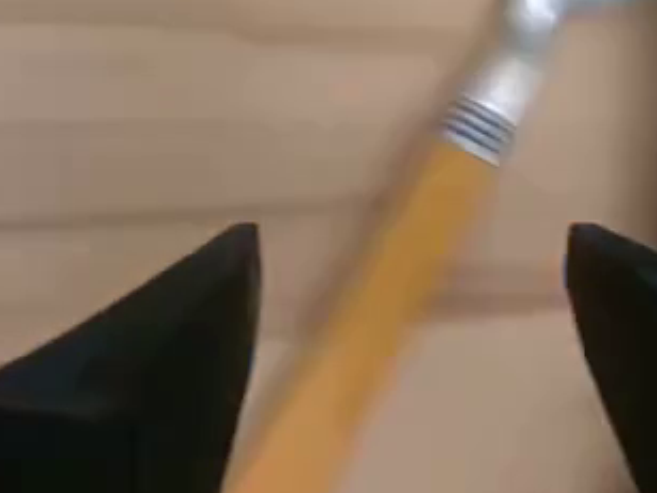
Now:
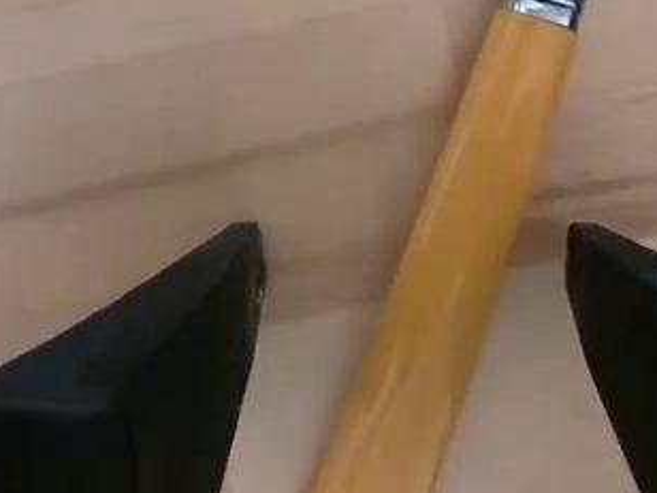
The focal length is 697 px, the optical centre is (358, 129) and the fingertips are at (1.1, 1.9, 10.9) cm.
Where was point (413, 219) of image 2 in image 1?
[342, 279]
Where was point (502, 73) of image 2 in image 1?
[438, 185]
